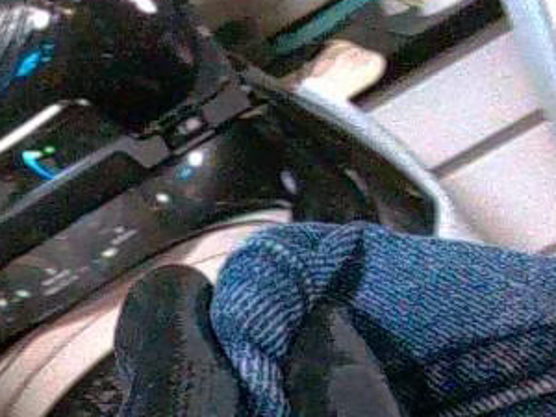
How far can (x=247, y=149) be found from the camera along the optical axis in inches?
29.13

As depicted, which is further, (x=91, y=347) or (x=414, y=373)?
(x=91, y=347)

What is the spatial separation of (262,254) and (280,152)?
0.611m

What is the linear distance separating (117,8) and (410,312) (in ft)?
2.136

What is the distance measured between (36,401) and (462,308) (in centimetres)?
72.0

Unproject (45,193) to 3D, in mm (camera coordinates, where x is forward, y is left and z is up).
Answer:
(720, 229, 15)

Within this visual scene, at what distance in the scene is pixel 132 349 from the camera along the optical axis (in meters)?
0.080

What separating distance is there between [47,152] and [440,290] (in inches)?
26.16

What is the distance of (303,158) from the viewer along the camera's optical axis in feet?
2.057

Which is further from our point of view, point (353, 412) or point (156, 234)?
point (156, 234)

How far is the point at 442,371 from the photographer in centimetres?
9.4

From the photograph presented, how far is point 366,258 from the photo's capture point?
99 millimetres

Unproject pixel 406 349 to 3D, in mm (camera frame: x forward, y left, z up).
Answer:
(95, -16, -18)

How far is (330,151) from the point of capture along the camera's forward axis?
590mm

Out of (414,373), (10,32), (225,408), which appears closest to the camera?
(225,408)

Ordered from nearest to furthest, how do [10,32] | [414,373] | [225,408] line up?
[225,408] → [414,373] → [10,32]

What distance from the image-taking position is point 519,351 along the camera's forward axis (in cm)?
9.3

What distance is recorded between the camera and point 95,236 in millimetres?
752

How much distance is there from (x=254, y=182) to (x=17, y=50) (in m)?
0.256

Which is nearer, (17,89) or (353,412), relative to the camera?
(353,412)

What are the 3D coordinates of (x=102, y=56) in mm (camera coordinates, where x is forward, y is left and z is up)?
(701, 165, 141)

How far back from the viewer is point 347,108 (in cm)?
67.1

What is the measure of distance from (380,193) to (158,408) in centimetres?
44.4
